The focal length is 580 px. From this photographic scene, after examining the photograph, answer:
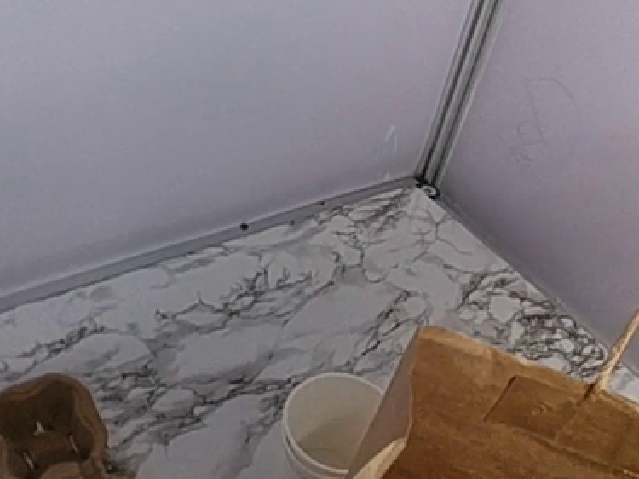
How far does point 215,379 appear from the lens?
57.1cm

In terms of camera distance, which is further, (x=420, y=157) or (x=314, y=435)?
(x=420, y=157)

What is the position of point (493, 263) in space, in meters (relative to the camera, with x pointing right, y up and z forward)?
(0.245, -0.035, 0.789)

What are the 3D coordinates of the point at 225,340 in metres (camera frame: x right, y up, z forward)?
(-0.101, -0.108, 0.611)

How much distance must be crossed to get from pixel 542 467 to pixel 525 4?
0.66 m

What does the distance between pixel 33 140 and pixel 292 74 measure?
0.31 metres

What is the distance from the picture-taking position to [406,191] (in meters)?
0.89

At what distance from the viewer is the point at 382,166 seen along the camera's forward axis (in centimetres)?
89.2

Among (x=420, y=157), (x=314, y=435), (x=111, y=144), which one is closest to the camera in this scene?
(x=314, y=435)

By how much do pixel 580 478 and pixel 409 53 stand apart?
63.0 cm

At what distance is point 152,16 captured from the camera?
519 millimetres

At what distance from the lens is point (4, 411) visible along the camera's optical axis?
447mm

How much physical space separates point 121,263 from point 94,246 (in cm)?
3.9

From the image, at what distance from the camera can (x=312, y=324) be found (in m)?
0.65

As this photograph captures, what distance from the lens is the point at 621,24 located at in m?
0.62

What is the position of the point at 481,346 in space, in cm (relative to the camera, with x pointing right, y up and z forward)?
(7.2, -4.9, 24.9)

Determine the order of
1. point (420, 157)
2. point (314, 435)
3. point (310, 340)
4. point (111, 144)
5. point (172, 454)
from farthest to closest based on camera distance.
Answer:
point (420, 157)
point (310, 340)
point (111, 144)
point (172, 454)
point (314, 435)

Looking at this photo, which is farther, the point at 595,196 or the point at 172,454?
the point at 595,196

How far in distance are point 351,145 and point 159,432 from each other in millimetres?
483

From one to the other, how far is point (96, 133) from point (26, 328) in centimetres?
22.1

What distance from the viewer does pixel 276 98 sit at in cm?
68.0

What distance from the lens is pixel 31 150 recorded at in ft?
1.73
